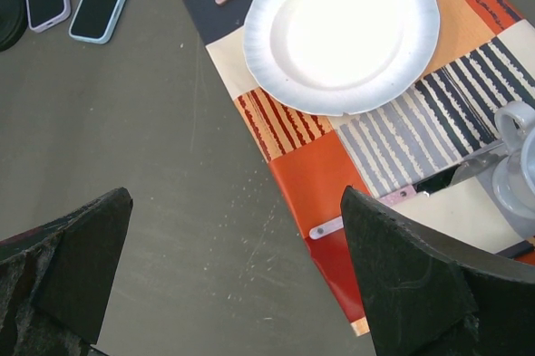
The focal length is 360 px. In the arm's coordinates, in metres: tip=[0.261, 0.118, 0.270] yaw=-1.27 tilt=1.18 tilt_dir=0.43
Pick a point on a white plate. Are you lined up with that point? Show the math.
White plate: pixel (342, 26)
Spot straight below the gripper: (304, 231)
Gap right in the picture ≈ 0.055 m
Gap up in the picture ≈ 0.228 m
Picture right, in the arm's axes = (cos(yaw), sin(yaw)) = (cos(-1.27), sin(-1.27)) = (0.296, -0.955)
Picture up, in the arm's axes = (-sin(yaw), cos(yaw)) = (0.955, 0.296)
Move = gap right × picture right + gap up × picture up = 0.055 × (0.296, -0.955) + 0.228 × (0.955, 0.296) = (0.234, 0.015) m
Target = tip + move = (0.261, 0.118) + (0.234, 0.015) = (0.495, 0.133) m
Length of the move = √(0.234² + 0.015²) = 0.234 m
Lined up (within 0.02 m)? 0.234 ≥ 0.02, so no
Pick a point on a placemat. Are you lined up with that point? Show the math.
Placemat: pixel (378, 151)
Spot straight below the gripper: (304, 231)
Gap right in the picture ≈ 0.082 m
Gap up in the picture ≈ 0.082 m
Picture right, in the arm's axes = (cos(yaw), sin(yaw)) = (cos(-1.27), sin(-1.27)) = (0.296, -0.955)
Picture up, in the arm's axes = (-sin(yaw), cos(yaw)) = (0.955, 0.296)
Move = gap right × picture right + gap up × picture up = 0.082 × (0.296, -0.955) + 0.082 × (0.955, 0.296) = (0.103, -0.054) m
Target = tip + move = (0.261, 0.118) + (0.103, -0.054) = (0.364, 0.064) m
Length of the move = √(0.103² + (-0.054)²) = 0.116 m
Lined up (within 0.02 m)? 0.116 ≥ 0.02, so no
